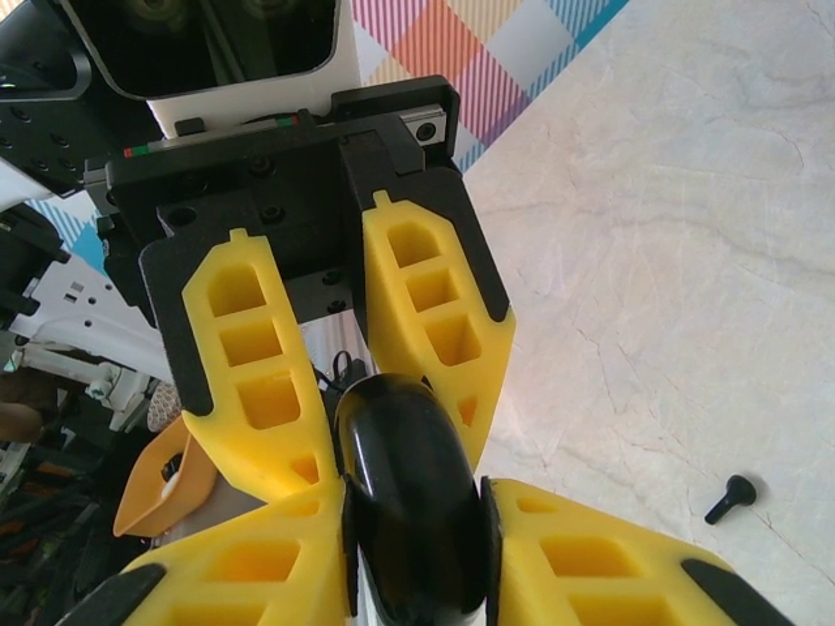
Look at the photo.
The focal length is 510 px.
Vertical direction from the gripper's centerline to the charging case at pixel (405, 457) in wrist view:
Up.
